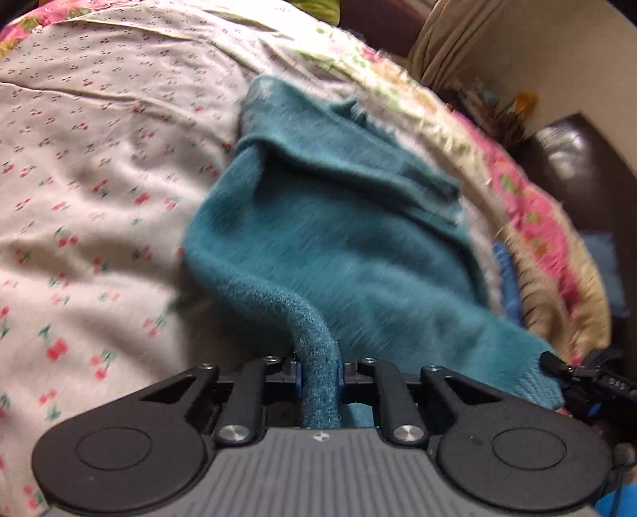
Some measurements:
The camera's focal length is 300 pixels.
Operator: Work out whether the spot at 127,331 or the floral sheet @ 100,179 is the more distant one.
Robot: The floral sheet @ 100,179
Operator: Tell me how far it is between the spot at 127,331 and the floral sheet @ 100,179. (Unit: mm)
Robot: 144 mm
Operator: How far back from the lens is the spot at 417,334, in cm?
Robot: 25.7 cm
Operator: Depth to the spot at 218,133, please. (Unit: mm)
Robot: 282 mm
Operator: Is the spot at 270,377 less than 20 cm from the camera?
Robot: Yes
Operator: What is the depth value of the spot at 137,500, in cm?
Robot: 3.4 cm
